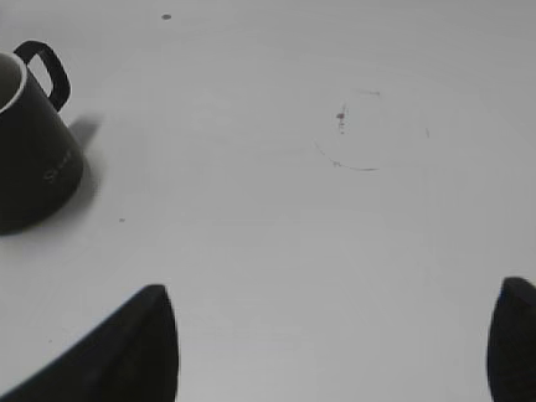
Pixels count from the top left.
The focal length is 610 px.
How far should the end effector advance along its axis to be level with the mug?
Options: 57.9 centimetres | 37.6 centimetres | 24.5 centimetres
24.5 centimetres
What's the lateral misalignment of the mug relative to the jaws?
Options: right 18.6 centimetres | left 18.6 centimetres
left 18.6 centimetres
